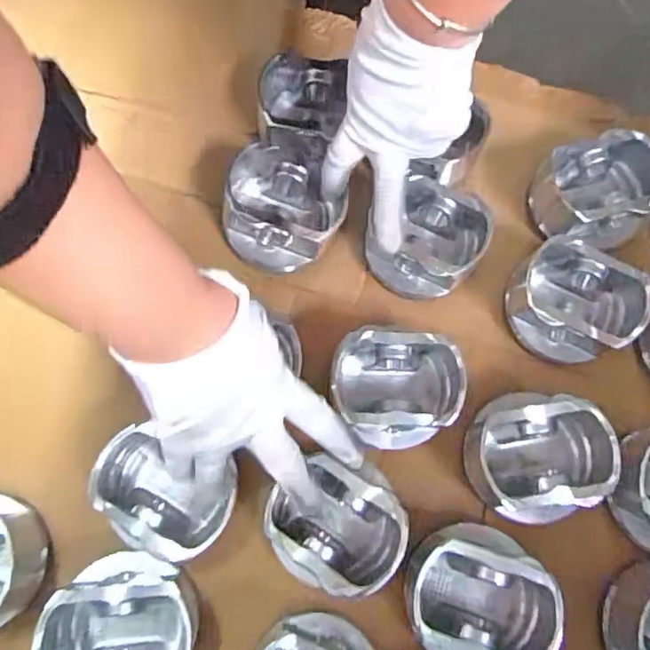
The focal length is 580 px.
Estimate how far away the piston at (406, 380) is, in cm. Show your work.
Endpoints: (330, 387), (467, 387)
True size ≈ 10.3 cm
Size in pixels = 467 - 330 = 137 px
Distance from the camera = focal length * true size / size in pixels = 580 * 10.3 / 137 = 43.6 cm
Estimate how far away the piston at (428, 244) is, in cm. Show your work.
Endpoints: (365, 236), (492, 236)
True size ≈ 10.5 cm
Size in pixels = 492 - 365 = 127 px
Distance from the camera = focal length * true size / size in pixels = 580 * 10.5 / 127 = 48.0 cm
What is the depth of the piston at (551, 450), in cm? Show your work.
Endpoints: (462, 458), (621, 458)
True size ≈ 11.6 cm
Size in pixels = 621 - 462 = 159 px
Distance from the camera = focal length * true size / size in pixels = 580 * 11.6 / 159 = 42.3 cm
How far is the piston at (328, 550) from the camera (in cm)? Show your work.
Endpoints: (329, 455), (329, 595)
True size ≈ 9.8 cm
Size in pixels = 595 - 455 = 140 px
Distance from the camera = focal length * true size / size in pixels = 580 * 9.8 / 140 = 40.6 cm
